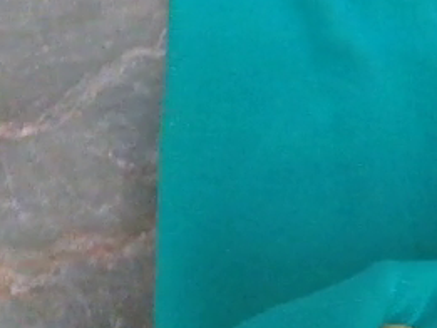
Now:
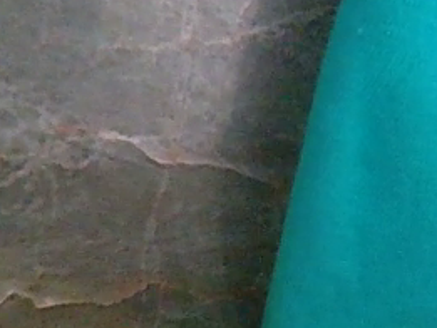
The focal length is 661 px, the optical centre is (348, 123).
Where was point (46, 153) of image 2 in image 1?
out of view
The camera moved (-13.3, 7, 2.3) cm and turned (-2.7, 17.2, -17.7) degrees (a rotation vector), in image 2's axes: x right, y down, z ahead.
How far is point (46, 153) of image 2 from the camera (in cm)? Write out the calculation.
Match in image 1: out of view, so can't triangulate
Estimated depth ≈ 7.7 cm
